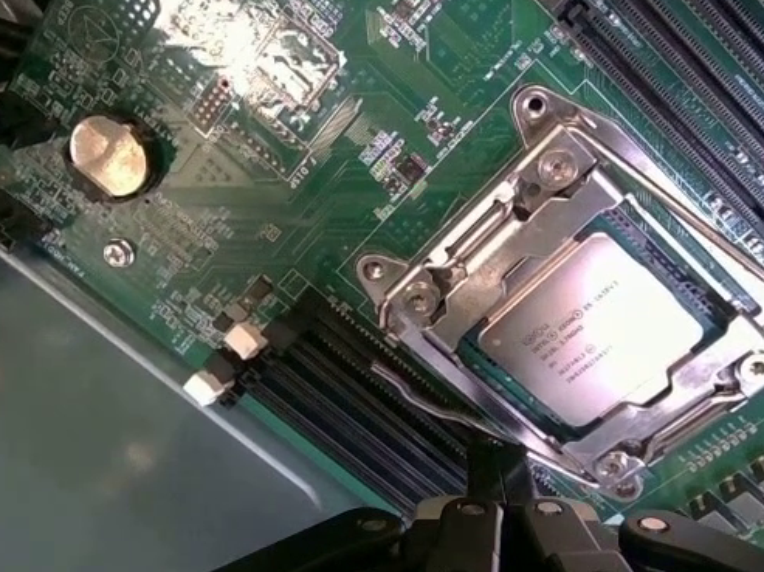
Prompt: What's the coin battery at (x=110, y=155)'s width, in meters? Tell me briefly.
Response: The coin battery at (x=110, y=155) has a width of 0.021 m.

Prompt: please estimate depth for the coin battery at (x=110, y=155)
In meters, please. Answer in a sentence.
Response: Along the camera's viewing axis, the coin battery at (x=110, y=155) is 0.147 m out.

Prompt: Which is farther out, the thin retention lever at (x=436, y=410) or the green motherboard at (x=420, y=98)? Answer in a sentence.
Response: Seen from the camera, of the thin retention lever at (x=436, y=410) and the green motherboard at (x=420, y=98) the further one is the thin retention lever.

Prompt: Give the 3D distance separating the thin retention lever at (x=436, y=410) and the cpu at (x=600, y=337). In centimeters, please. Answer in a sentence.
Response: The direct distance between the thin retention lever at (x=436, y=410) and the cpu at (x=600, y=337) works out to 5.1 cm.

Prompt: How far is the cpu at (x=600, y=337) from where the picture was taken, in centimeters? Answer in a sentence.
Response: Seen from the camera, the cpu at (x=600, y=337) lies at a depth of 14.7 cm.

